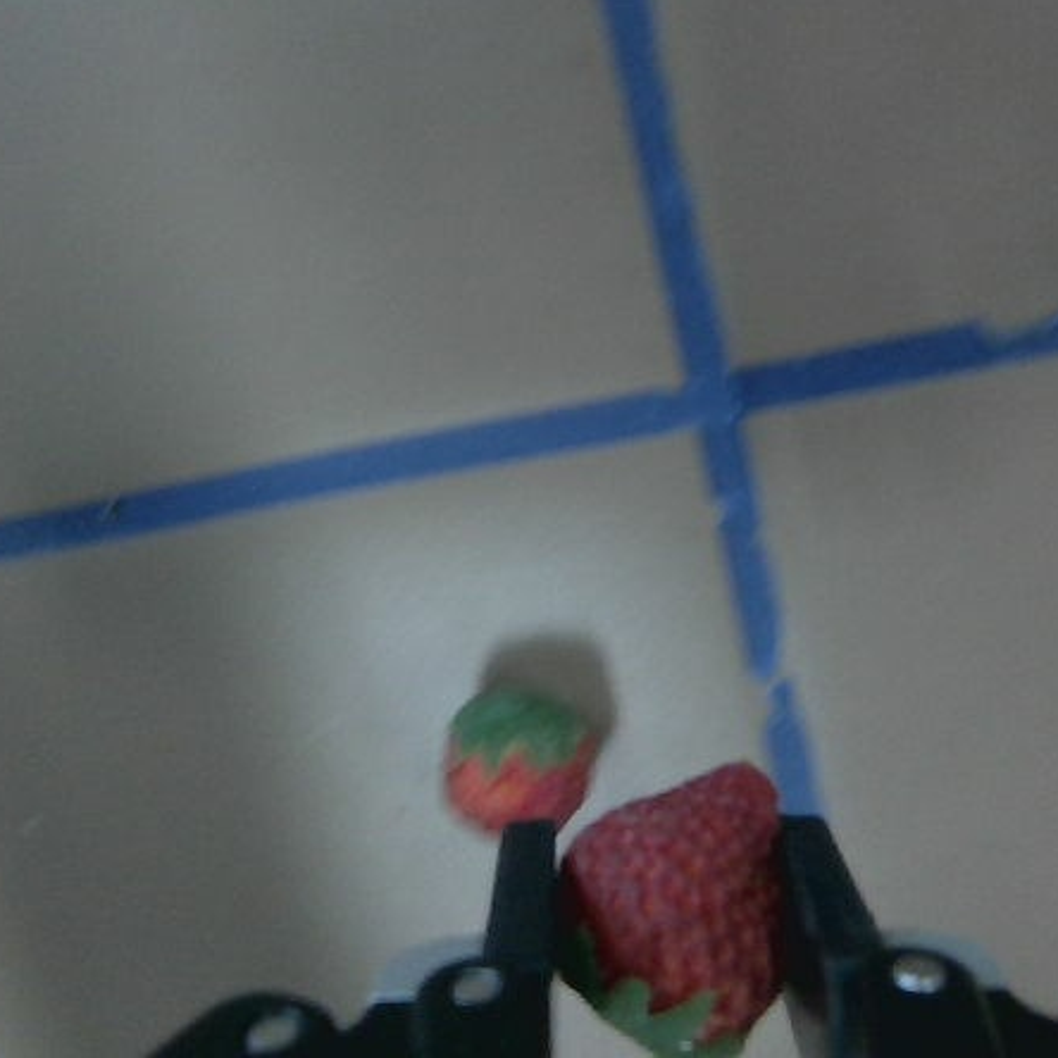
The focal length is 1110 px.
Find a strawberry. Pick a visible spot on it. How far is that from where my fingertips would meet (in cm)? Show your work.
Where the fingertips would meet: at (664, 888), depth: about 16.0 cm
Strawberry: at (668, 880), depth: about 13.4 cm
Ahead = object depth - fingertip depth = 13.4 - 16.0 = -2.6 cm
Right of the fingertips: about -0.1 cm
Down from the fingertips: about -1.0 cm
Straight-line distance = sqrt(ahead^2 + right^2 + down^2) = sqrt((-2.6)^2 + (-0.1)^2 + (-1.0)^2) = 2.8 cm
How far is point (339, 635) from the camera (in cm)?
25.0
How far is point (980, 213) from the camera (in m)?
0.209
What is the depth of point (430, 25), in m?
0.218
